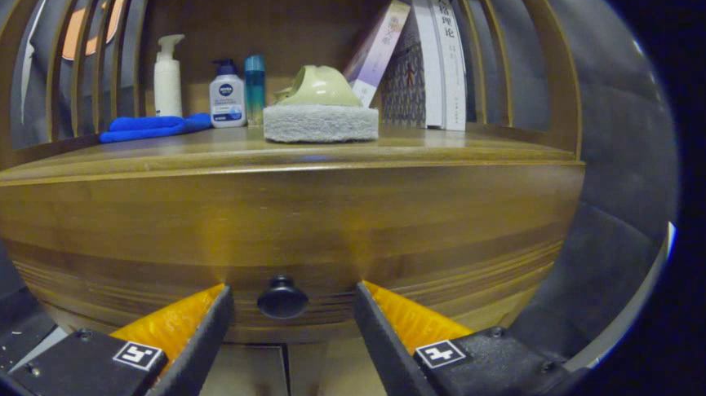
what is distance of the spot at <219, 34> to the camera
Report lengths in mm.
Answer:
about 344 millimeters
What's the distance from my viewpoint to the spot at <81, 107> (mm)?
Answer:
about 178 millimeters
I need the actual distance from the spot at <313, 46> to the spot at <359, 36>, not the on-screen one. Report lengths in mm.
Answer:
about 94 millimeters
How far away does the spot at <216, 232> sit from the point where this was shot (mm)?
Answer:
about 118 millimeters
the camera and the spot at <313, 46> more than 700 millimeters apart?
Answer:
no
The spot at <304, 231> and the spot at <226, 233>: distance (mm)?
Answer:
about 40 millimeters
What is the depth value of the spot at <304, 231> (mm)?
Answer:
about 130 millimeters
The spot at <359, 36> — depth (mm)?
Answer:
about 405 millimeters
